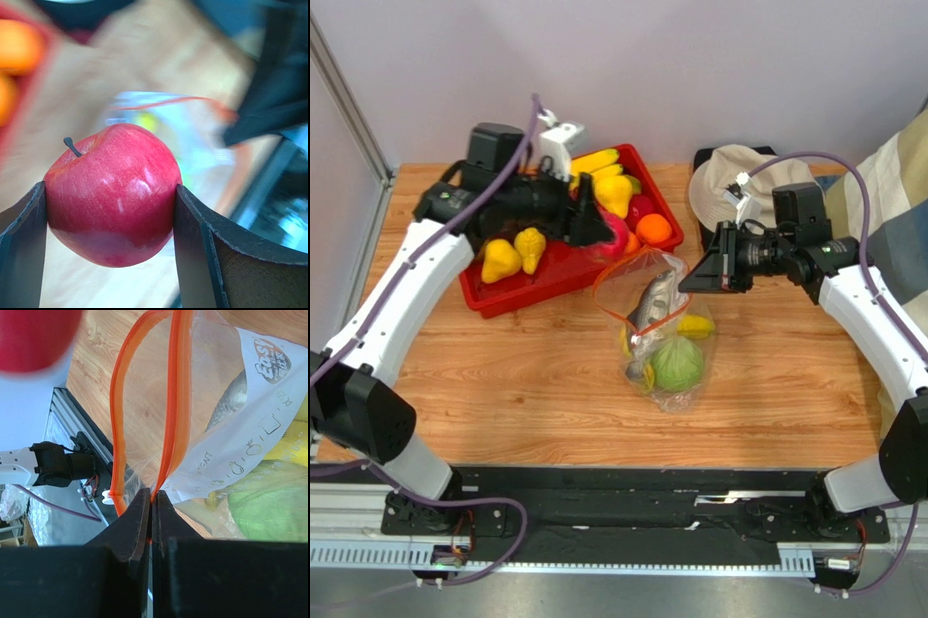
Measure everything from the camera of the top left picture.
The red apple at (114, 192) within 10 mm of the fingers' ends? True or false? false
